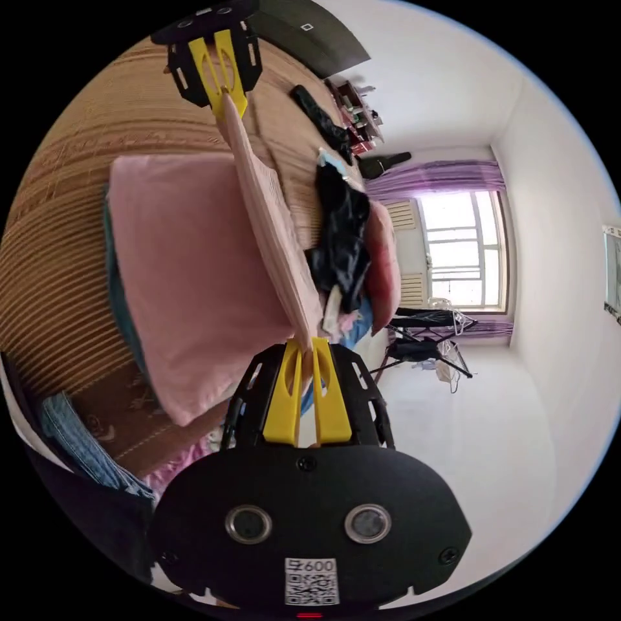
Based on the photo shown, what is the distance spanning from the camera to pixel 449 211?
2.309m

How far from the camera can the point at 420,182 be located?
1988mm

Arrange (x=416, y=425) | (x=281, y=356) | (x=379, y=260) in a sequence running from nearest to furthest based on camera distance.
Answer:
(x=281, y=356), (x=379, y=260), (x=416, y=425)

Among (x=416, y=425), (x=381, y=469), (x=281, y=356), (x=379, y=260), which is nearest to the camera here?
(x=381, y=469)

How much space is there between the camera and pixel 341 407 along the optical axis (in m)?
0.069

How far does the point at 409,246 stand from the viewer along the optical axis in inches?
123.70

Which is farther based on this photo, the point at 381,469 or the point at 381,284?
the point at 381,284

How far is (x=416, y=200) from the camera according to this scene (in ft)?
8.060

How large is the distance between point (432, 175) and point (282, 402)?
329.0cm

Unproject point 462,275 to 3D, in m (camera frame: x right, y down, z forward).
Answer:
(3.036, -0.851, 2.852)

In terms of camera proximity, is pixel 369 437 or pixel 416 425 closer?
pixel 369 437

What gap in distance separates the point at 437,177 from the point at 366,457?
3300 millimetres

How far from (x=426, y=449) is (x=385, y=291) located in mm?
2016

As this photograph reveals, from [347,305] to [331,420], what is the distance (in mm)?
584

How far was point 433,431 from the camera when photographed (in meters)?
1.682

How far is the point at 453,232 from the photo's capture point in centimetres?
253.9

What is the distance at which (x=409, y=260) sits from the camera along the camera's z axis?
327.2cm

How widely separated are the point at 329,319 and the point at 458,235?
3.654 metres

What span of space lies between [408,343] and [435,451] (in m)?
1.343

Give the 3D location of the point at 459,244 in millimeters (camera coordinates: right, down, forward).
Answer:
(2808, -1388, 2591)

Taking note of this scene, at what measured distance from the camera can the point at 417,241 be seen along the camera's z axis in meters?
3.011

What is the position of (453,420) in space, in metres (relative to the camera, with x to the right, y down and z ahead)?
(1.826, 1.320, 1.673)

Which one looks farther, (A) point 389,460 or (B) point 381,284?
(B) point 381,284
